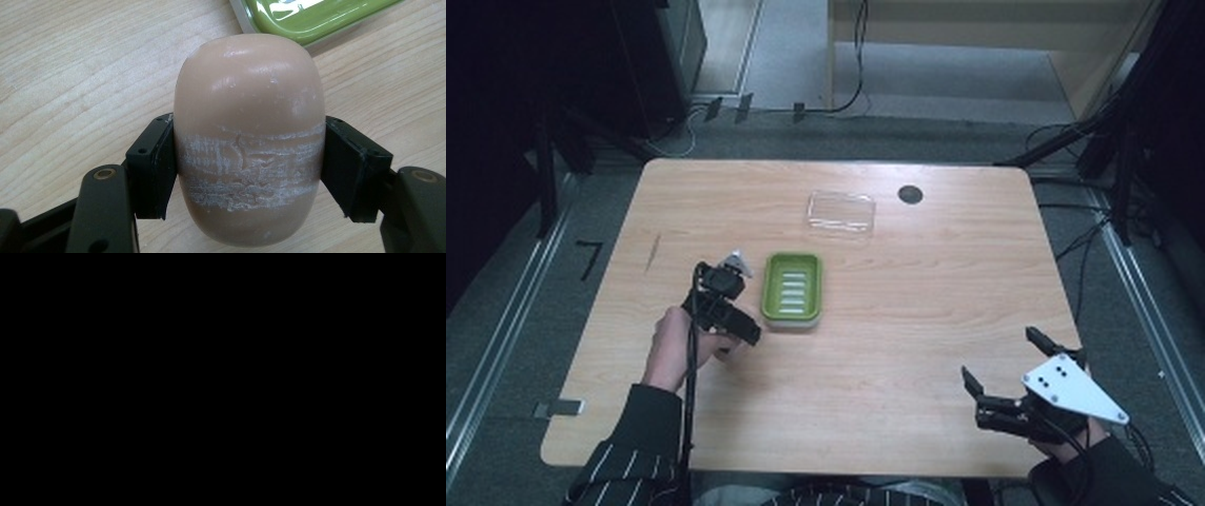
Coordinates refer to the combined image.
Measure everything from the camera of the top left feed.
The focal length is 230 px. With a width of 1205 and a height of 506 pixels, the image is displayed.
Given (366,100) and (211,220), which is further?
(366,100)

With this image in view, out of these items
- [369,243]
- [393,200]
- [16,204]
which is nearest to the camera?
[393,200]

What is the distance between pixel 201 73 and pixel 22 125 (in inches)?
5.08

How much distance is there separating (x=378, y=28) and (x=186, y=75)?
13.4 cm

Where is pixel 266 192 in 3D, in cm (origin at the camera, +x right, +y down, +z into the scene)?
(1.4, 2.1, 7.4)

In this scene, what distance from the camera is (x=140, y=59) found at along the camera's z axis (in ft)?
0.437

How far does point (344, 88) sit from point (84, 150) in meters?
0.166

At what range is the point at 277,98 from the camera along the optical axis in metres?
0.067

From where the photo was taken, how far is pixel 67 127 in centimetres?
13.6

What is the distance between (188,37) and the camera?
133mm

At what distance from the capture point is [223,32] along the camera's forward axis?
134 mm

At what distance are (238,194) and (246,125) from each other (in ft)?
0.077

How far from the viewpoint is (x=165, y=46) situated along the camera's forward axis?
133 mm

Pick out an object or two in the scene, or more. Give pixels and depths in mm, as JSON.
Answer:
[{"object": "dish", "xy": [316, 16], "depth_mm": 100}]

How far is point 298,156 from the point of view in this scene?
7.3cm

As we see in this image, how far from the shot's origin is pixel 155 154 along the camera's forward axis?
0.222ft

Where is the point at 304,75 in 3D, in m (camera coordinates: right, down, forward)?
(0.025, -0.016, 0.070)

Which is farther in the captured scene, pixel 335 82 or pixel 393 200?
pixel 335 82
